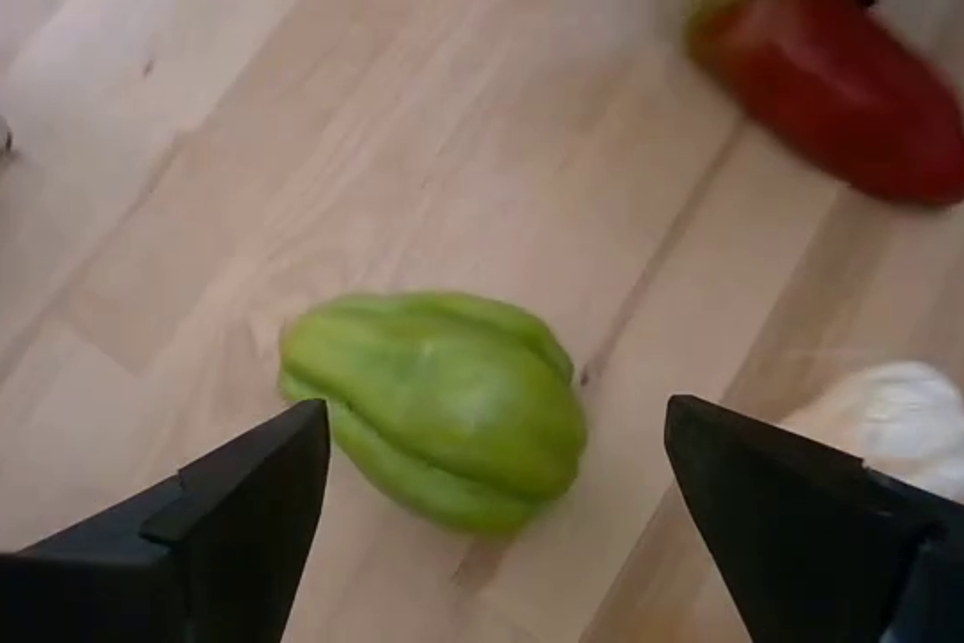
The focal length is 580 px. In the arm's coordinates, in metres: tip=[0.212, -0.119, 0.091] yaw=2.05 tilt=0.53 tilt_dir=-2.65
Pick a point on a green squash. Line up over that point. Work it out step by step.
Green squash: at (440, 409)
Going straight down, the gripper lands at: (480, 430)
Offset right in the picture ≈ -0.012 m
Offset up in the picture ≈ 0.006 m
Picture right, in the arm's axes = (cos(yaw), sin(yaw)) = (cos(2.05), sin(2.05)) = (-0.461, 0.887)
Picture up, in the arm's axes = (-sin(yaw), cos(yaw)) = (-0.887, -0.461)
Move = offset right × picture right + offset up × picture up = -0.012 × (-0.461, 0.887) + 0.006 × (-0.887, -0.461) = (0.000, -0.013) m
Target = tip + move = (0.212, -0.119) + (0.000, -0.013) = (0.212, -0.132) m
Length of the move = √(0.000² + (-0.013)²) = 0.013 m
Lined up already (within 0.02 m)? 0.013 < 0.02, so yes
